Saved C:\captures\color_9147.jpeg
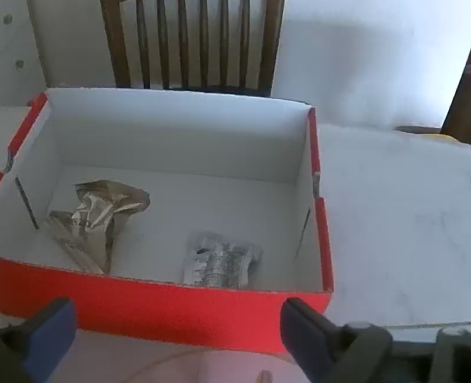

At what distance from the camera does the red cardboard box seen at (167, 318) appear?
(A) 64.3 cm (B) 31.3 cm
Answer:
B
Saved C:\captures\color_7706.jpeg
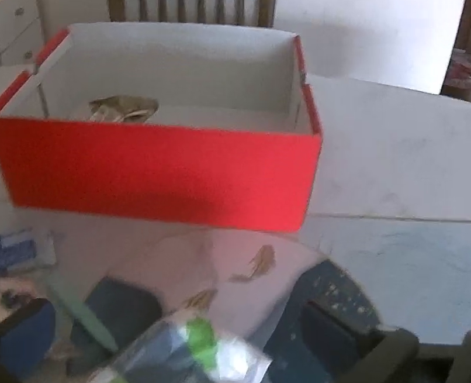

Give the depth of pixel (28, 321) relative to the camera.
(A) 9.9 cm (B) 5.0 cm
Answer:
A
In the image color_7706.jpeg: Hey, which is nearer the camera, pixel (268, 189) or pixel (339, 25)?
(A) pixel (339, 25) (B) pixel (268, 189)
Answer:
B
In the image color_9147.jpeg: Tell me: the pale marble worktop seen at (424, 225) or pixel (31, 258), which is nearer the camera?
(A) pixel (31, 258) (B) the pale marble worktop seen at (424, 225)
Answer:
A
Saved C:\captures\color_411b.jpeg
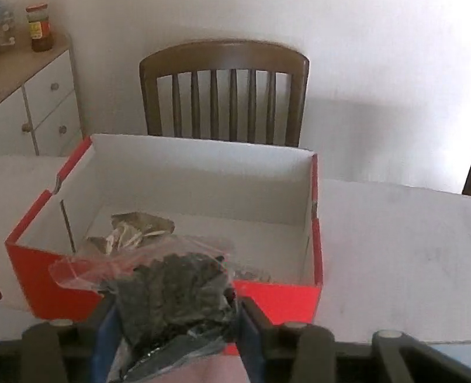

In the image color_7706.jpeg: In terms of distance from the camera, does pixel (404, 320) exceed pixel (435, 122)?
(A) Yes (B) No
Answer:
B
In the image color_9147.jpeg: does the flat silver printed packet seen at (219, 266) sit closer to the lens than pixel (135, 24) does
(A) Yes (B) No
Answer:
A
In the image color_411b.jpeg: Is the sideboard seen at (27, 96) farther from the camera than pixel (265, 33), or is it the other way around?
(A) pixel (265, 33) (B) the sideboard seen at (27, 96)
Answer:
A
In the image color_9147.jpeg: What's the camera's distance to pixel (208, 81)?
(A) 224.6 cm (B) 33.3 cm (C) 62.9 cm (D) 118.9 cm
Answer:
D
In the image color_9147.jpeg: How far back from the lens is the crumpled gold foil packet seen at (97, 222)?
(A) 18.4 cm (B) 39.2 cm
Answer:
B
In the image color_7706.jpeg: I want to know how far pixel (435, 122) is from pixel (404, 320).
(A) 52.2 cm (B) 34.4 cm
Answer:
B
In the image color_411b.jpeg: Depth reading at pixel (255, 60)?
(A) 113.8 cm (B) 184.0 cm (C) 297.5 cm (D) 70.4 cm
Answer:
A
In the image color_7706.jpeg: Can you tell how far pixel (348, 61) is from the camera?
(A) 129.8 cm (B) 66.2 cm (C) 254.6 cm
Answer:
A
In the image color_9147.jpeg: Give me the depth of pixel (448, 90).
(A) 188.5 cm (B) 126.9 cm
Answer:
B
